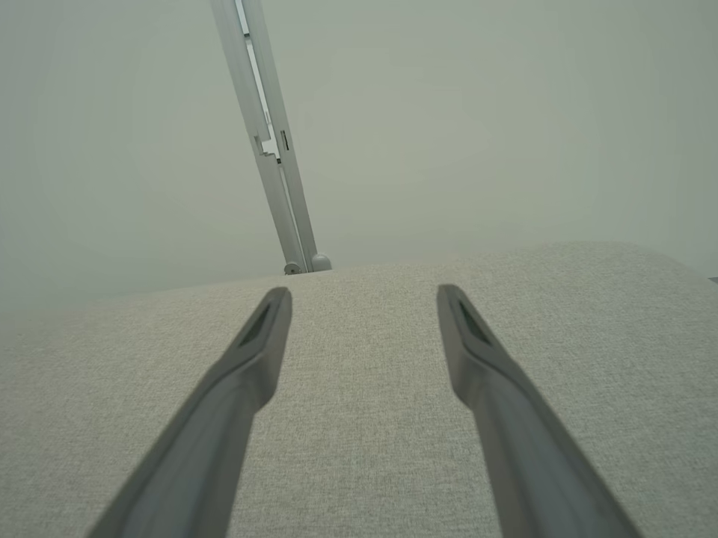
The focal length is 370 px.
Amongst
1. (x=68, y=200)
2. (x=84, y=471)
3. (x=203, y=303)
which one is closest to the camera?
(x=84, y=471)

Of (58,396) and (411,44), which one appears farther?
(411,44)

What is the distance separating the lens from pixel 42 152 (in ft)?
2.290

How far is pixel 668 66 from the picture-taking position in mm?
598

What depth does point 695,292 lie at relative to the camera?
344mm

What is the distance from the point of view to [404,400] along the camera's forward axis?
10.50 inches

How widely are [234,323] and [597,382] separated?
0.324 meters

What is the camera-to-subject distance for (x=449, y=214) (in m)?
0.743

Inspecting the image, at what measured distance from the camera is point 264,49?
2.018ft

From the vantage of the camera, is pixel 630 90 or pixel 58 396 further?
pixel 630 90

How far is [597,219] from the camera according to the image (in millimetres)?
730

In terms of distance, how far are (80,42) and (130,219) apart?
32.6 centimetres

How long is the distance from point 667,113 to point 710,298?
472 mm

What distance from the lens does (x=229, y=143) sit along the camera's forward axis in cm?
68.1

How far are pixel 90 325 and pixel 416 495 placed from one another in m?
0.422

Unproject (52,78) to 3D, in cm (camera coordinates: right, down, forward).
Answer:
(-55.1, -34.5, 63.2)

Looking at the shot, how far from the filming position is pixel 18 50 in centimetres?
61.1

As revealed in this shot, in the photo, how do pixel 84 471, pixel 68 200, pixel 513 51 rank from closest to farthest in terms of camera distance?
pixel 84 471
pixel 513 51
pixel 68 200

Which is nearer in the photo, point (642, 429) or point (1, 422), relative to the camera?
point (642, 429)

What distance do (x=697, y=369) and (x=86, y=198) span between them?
96.2 cm

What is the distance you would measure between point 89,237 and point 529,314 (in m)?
0.874

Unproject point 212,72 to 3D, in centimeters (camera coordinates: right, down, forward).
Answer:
(-25.1, -33.8, 62.5)

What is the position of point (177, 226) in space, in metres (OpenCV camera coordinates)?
(-0.379, -0.090, 0.765)
